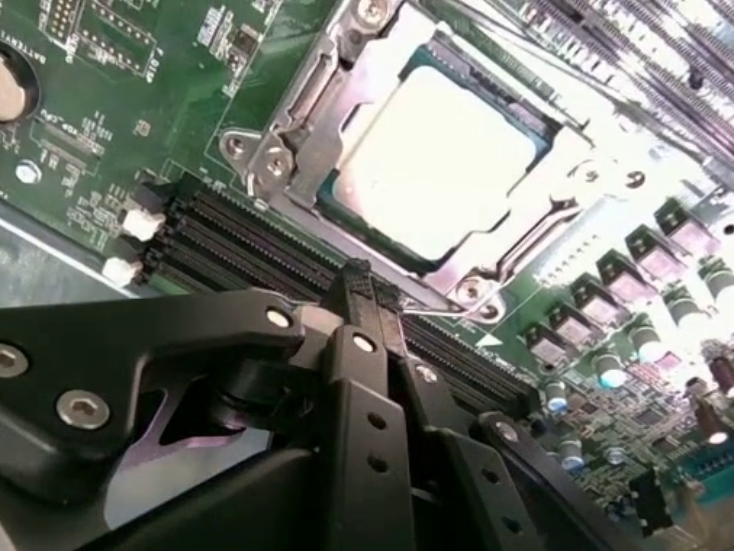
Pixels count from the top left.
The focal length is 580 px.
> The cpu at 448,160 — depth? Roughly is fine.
15 cm
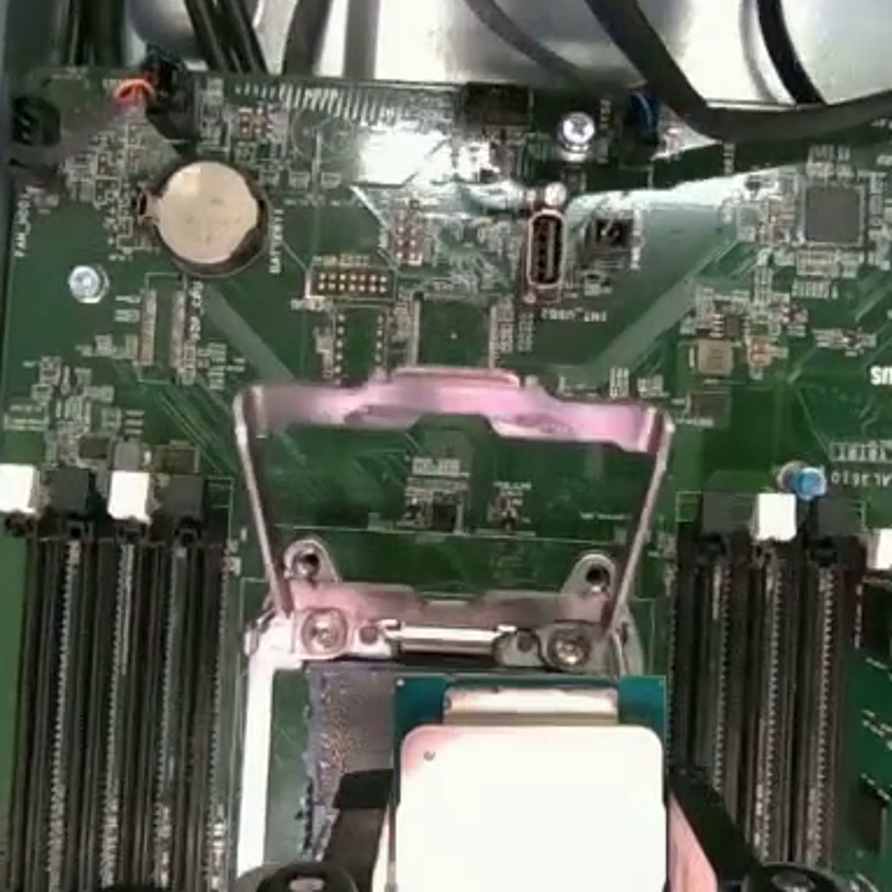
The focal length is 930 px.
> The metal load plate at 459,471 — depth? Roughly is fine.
18 cm
